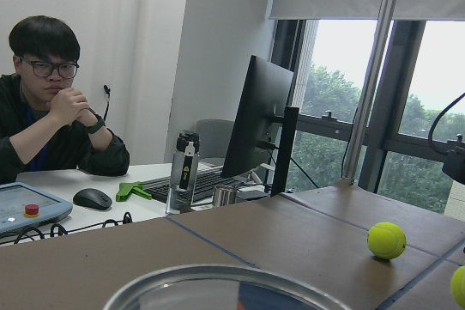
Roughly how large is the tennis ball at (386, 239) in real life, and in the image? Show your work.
Real size ≈ 6.7 cm
Endpoints: (386, 222), (386, 259)
Size in pixels = 259 − 222 = 37 px
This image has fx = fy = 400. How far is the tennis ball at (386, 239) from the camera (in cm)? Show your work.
Distance = focal length × real size ÷ size in pixels = 400 × 6.7 ÷ 37 = 72.4 cm
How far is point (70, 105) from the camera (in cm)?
115.9
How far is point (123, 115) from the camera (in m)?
2.713
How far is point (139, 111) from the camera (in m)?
2.624
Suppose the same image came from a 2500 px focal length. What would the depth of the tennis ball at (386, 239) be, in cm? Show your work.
Distance = focal length × real size ÷ size in pixels = 2500 × 6.7 ÷ 37 = 452.7 cm
